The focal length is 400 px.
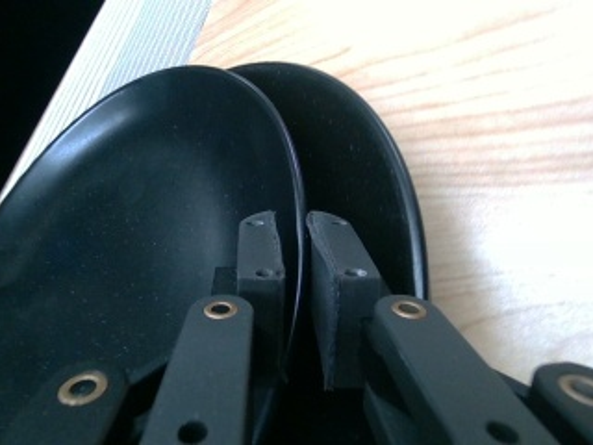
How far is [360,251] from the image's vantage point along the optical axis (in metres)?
0.085

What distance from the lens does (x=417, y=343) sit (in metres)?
0.063

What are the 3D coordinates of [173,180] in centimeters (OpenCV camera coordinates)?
(-5.6, -1.9, 17.9)

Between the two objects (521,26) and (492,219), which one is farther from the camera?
(521,26)

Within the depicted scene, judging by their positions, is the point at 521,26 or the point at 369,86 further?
the point at 369,86

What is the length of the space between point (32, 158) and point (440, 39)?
1.547ft

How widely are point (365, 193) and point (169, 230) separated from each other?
100 millimetres

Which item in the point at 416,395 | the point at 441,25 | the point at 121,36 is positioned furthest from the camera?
the point at 121,36

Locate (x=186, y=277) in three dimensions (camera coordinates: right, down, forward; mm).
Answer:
(-44, 22, 158)

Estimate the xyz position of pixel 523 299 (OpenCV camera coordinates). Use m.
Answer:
(0.059, 0.020, 0.112)

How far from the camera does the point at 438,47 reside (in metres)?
0.164

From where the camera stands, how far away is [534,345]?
106 millimetres

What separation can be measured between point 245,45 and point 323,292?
0.220 meters

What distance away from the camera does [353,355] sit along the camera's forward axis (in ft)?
0.259

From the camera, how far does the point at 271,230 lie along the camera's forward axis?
0.095 meters

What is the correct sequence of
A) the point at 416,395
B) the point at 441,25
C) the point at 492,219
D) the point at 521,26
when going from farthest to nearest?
the point at 441,25 > the point at 521,26 > the point at 492,219 > the point at 416,395

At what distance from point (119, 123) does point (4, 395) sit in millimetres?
139

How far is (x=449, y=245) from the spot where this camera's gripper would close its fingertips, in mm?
51

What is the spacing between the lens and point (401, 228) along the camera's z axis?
0.097 meters

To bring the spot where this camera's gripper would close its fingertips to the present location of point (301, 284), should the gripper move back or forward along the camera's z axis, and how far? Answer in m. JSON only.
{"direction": "back", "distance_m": 0.018}

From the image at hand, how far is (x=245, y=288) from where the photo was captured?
7.6 centimetres

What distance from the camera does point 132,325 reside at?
16.0cm

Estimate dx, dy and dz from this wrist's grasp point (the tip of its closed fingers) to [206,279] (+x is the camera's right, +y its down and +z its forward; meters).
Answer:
(-0.032, 0.013, 0.036)

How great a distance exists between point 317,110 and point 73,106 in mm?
425

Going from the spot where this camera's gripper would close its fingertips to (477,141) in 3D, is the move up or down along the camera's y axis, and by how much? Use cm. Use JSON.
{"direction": "up", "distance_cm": 3.5}

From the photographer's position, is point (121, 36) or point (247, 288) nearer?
point (247, 288)

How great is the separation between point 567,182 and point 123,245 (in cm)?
17.0
